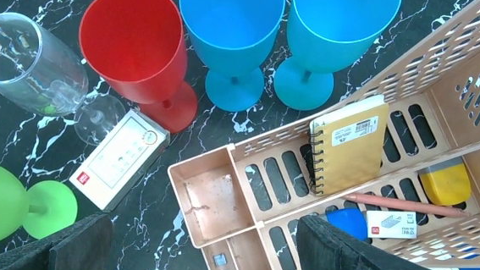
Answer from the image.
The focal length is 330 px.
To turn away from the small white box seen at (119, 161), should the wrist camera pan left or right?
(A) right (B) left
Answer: A
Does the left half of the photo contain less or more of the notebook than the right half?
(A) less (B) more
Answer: A
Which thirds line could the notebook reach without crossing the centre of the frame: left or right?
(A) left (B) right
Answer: B
